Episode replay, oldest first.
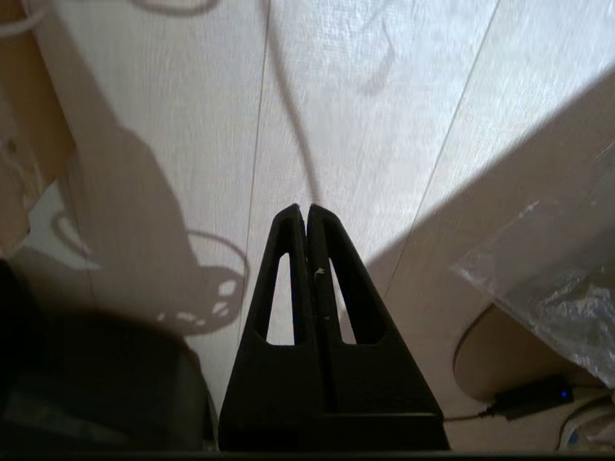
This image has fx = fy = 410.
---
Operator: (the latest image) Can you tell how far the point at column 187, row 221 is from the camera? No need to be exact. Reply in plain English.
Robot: It's 0.50 metres away.
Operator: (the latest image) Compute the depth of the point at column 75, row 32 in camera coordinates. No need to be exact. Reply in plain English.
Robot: Roughly 0.36 metres.
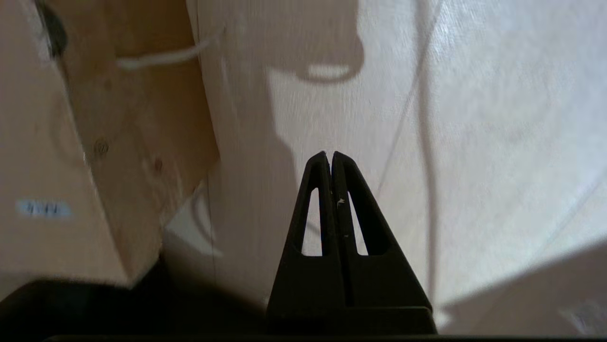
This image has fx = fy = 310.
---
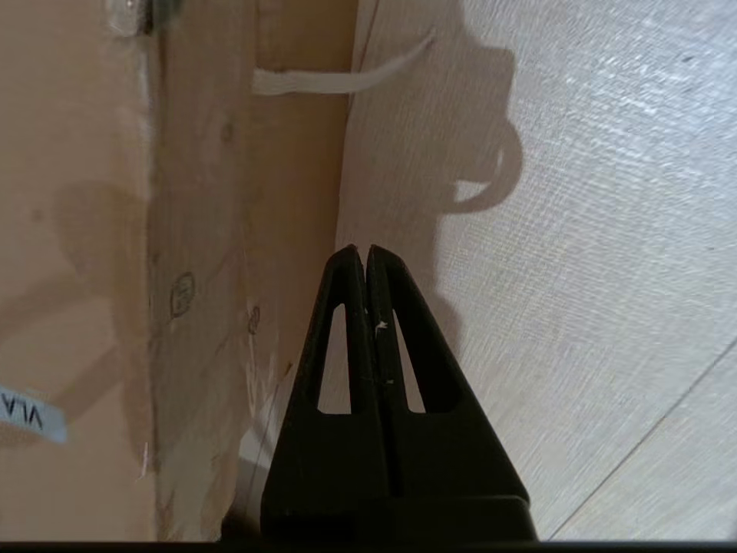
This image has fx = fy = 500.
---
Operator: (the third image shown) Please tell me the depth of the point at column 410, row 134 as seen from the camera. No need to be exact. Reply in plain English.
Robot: Its depth is about 0.24 metres.
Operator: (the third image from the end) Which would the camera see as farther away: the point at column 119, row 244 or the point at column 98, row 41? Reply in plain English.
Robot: The more distant is the point at column 119, row 244.
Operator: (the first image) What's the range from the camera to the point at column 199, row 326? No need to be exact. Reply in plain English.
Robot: It's 0.60 metres away.
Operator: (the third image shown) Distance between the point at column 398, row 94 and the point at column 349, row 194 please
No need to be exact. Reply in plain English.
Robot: Just about 0.06 metres.
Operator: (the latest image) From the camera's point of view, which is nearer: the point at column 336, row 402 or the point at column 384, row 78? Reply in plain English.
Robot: The point at column 384, row 78 is closer to the camera.
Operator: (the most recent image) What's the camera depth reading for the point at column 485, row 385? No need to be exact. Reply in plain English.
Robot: 0.31 metres or so.
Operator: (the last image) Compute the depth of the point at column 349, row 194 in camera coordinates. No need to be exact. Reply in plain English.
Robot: It's roughly 0.26 metres from the lens.
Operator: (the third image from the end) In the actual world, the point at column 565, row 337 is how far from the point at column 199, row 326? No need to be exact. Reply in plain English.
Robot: It's about 0.53 metres.
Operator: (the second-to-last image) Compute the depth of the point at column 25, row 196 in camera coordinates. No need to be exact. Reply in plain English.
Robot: Somewhere near 0.19 metres.
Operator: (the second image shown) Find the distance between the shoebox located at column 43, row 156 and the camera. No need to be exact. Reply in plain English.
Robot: It's about 0.18 metres away.
